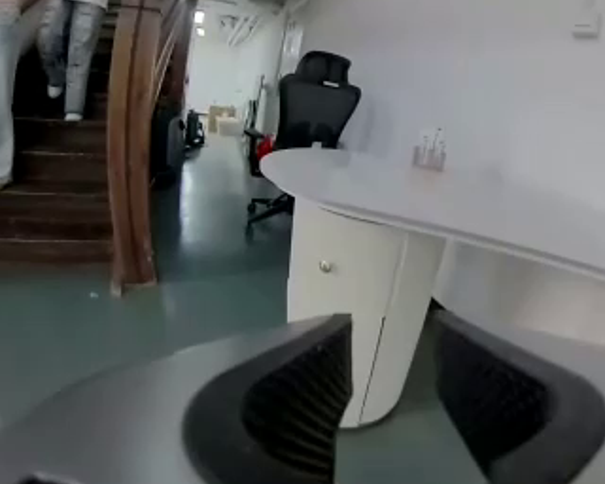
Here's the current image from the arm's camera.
Question: What depth would a depth sensor at the camera report for the pedestal located at (354, 303)?
a) 33.6 cm b) 59.6 cm
Answer: b

Question: How much more distant from the viewpoint is the spot at (239, 242) than the spot at (545, 82)?
a) 120.9 cm b) 39.2 cm c) 83.0 cm d) 57.0 cm
Answer: a

Question: Distance from camera to the spot at (501, 87) minus distance to the spot at (490, 239): what is it?
a) 42.9 cm b) 11.7 cm c) 82.2 cm d) 22.4 cm
Answer: a

Question: Identify the one closer to the camera: the spot at (305, 224) or the spot at (165, 235).
a) the spot at (305, 224) b) the spot at (165, 235)
Answer: a

Question: Report the depth value at the spot at (172, 329).
a) 116.3 cm b) 253.2 cm
Answer: a

Question: What's the 3D distance the pedestal located at (354, 303) to the spot at (172, 329)?
a) 86.7 cm b) 60.2 cm c) 179.5 cm d) 124.8 cm
Answer: a

